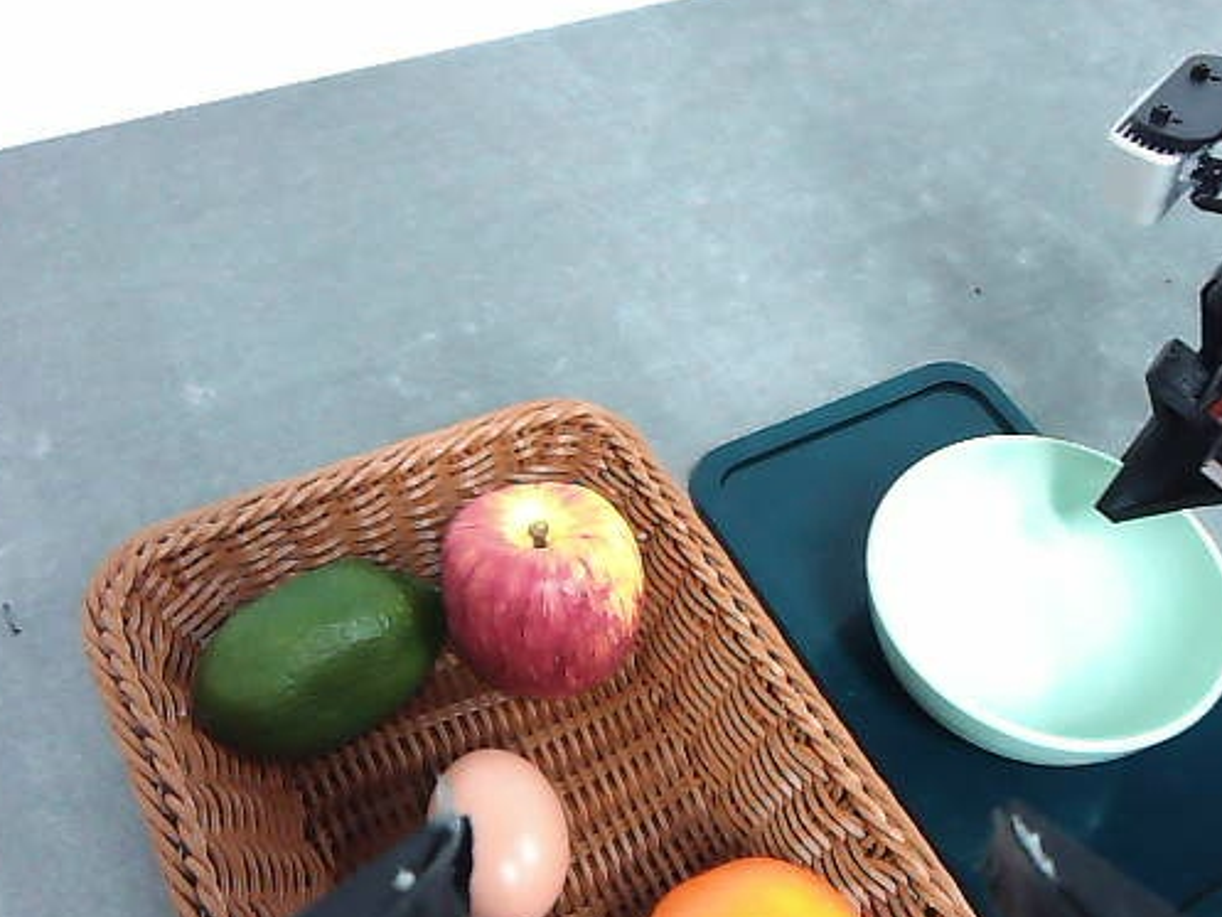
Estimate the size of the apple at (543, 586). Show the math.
Real size ≈ 7.4 cm
Edges: (543, 483), (543, 694)
Size in pixels = 694 − 483 = 211 px
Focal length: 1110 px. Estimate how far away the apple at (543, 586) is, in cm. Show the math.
Distance = focal length × real size / size in pixels = 1110 × 7.4 / 211 = 38.9 cm
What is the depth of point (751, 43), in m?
0.700
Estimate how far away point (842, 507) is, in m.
0.498
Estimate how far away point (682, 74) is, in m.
0.673
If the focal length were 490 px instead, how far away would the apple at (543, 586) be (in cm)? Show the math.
Distance = focal length × real size / size in pixels = 490 × 7.4 / 211 = 17.2 cm
